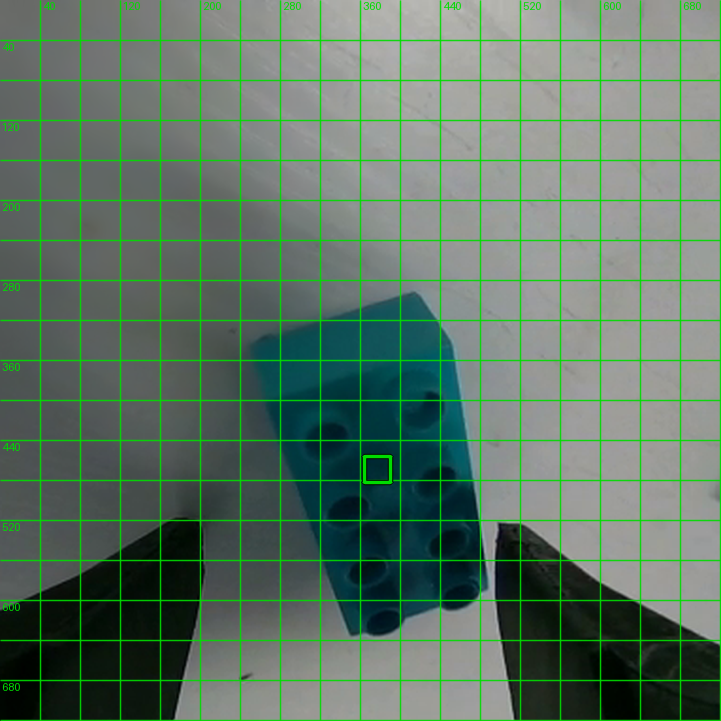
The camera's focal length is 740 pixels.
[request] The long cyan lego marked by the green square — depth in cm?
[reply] 12.5 cm
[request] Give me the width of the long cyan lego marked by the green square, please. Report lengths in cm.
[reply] 3.0 cm
